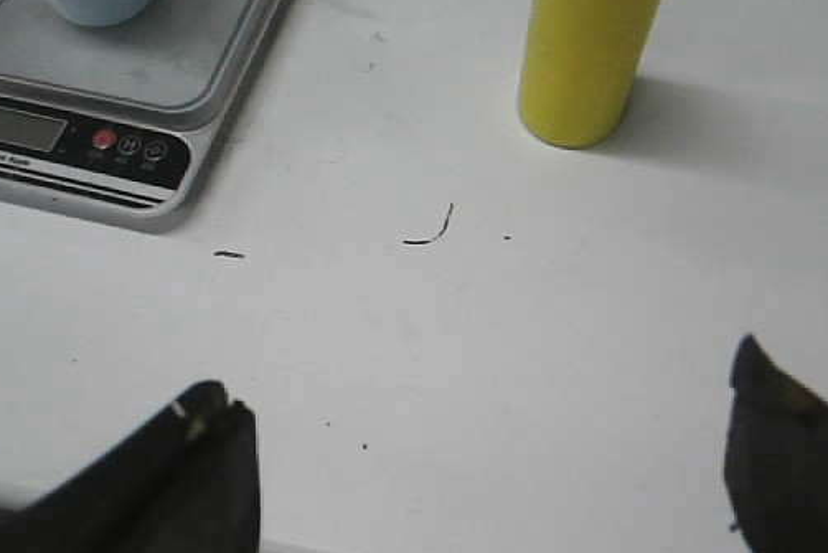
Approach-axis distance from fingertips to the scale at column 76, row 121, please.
Around 32.8 centimetres
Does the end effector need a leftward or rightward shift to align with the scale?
Left
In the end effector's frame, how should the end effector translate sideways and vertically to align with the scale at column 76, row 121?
Left: 21.6 centimetres, down: 3.8 centimetres
